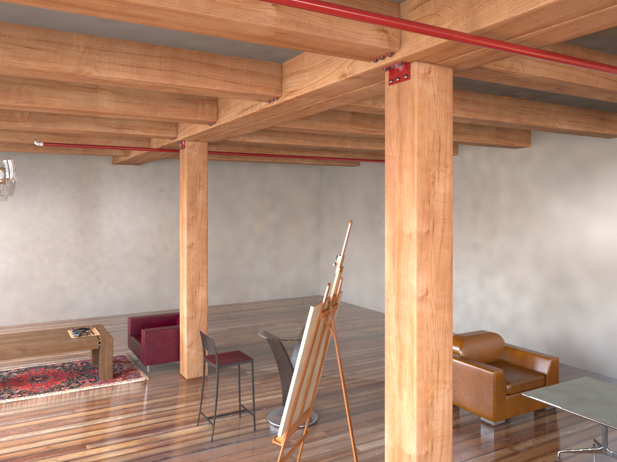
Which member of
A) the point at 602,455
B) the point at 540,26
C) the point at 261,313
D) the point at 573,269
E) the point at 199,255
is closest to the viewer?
the point at 540,26

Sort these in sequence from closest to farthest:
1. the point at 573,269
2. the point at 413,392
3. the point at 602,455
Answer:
the point at 413,392 → the point at 602,455 → the point at 573,269

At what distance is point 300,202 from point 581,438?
8732mm

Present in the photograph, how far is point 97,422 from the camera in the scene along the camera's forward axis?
217 inches

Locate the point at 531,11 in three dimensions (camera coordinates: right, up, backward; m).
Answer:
(0.95, 0.84, -2.29)

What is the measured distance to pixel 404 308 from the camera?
3.16 m

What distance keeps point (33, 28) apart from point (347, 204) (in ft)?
30.6

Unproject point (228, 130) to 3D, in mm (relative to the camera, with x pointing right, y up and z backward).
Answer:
(-883, 843, -5902)

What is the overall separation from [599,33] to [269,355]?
6.10m

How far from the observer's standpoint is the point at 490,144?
760cm

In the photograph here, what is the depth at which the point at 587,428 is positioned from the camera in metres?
5.38

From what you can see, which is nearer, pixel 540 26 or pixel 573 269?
pixel 540 26

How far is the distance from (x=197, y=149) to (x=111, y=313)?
554cm

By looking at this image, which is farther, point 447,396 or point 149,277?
point 149,277

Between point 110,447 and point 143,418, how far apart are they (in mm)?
677

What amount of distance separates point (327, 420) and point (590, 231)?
173 inches

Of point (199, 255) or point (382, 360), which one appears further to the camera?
point (382, 360)

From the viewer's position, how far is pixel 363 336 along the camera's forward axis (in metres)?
9.13

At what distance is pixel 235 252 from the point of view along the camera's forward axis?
481 inches

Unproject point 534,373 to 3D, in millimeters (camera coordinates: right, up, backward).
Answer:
(2474, -1828, -5837)

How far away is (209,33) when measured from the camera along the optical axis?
2.71 meters

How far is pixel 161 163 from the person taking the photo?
37.3ft

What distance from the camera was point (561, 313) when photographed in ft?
24.9
